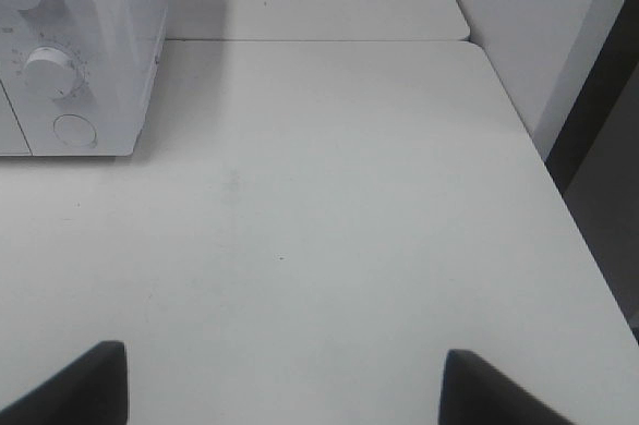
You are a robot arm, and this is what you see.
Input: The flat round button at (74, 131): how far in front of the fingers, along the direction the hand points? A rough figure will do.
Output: 39 cm.
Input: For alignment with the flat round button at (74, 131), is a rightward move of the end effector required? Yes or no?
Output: No.
